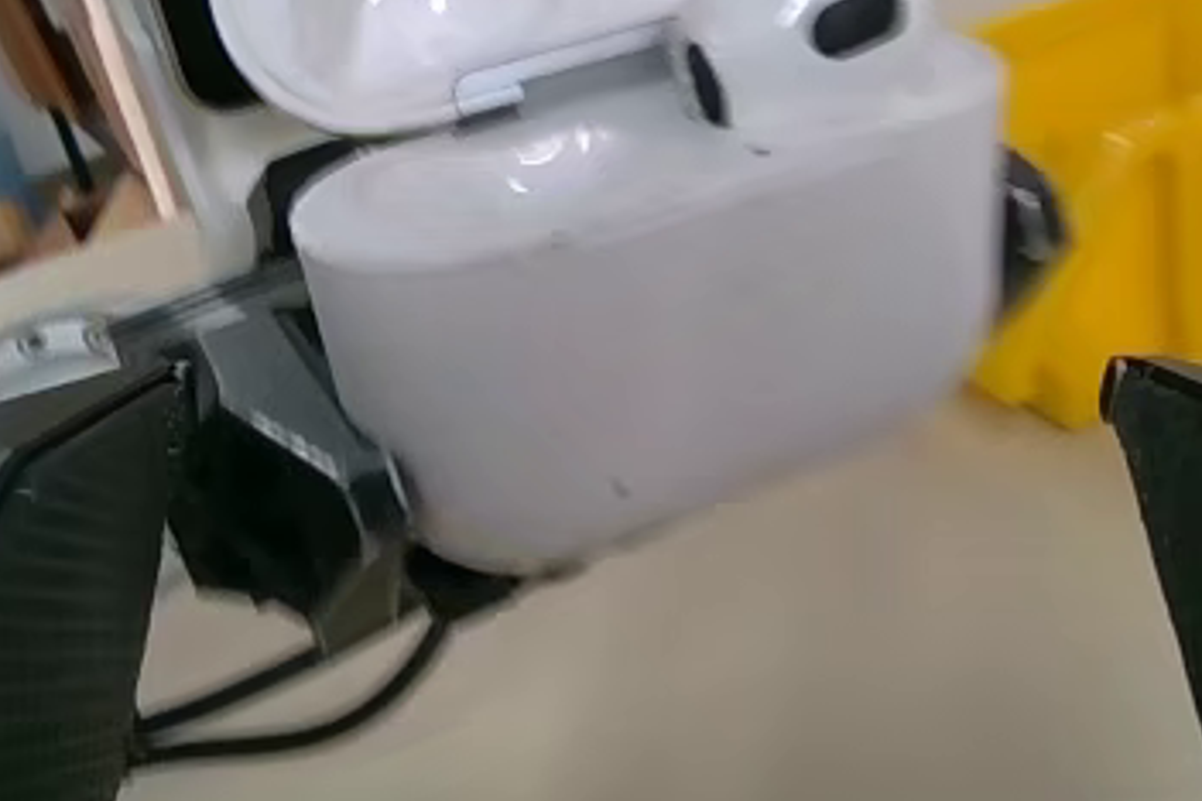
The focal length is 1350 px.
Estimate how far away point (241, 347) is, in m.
0.12
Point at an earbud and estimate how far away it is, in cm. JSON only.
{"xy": [806, 29], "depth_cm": 9.5}
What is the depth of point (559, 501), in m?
0.10
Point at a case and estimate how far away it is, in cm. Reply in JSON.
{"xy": [611, 306], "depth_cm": 9.3}
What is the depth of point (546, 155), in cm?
9.9
